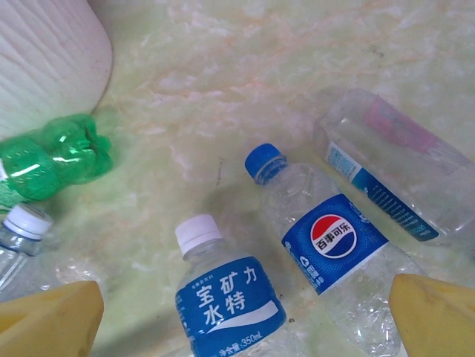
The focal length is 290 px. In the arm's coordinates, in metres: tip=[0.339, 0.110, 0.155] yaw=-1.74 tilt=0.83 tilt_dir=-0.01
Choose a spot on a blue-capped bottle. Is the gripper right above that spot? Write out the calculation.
Blue-capped bottle: pixel (334, 246)
Where the gripper would land: (272, 292)
Offset right in the picture ≈ 0.039 m
Offset up in the picture ≈ 0.025 m
Picture right, in the arm's axes = (cos(yaw), sin(yaw)) = (cos(-1.74), sin(-1.74)) = (-0.168, -0.986)
Picture up, in the arm's axes = (-sin(yaw), cos(yaw)) = (0.986, -0.168)
Move = offset right × picture right + offset up × picture up = 0.039 × (-0.168, -0.986) + 0.025 × (0.986, -0.168) = (0.018, -0.043) m
New position = tip + move = (0.339, 0.110) + (0.018, -0.043) = (0.357, 0.067) m
Length of the move = √(0.018² + (-0.043)²) = 0.047 m
Lined up (within 0.02 m)? 0.047 ≥ 0.02, so no
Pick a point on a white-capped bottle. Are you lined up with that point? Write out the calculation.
White-capped bottle: pixel (226, 298)
Where the gripper would land: (272, 292)
Offset right in the picture ≈ -0.025 m
Offset up in the picture ≈ -0.002 m
Picture right, in the arm's axes = (cos(yaw), sin(yaw)) = (cos(-1.74), sin(-1.74)) = (-0.168, -0.986)
Picture up, in the arm's axes = (-sin(yaw), cos(yaw)) = (0.986, -0.168)
Move = offset right × picture right + offset up × picture up = -0.025 × (-0.168, -0.986) + (-0.002) × (0.986, -0.168) = (0.002, 0.025) m
New position = tip + move = (0.339, 0.110) + (0.002, 0.025) = (0.341, 0.135) m
Length of the move = √(0.002² + 0.025²) = 0.025 m
Lined up (within 0.02 m)? 0.025 ≥ 0.02, so no
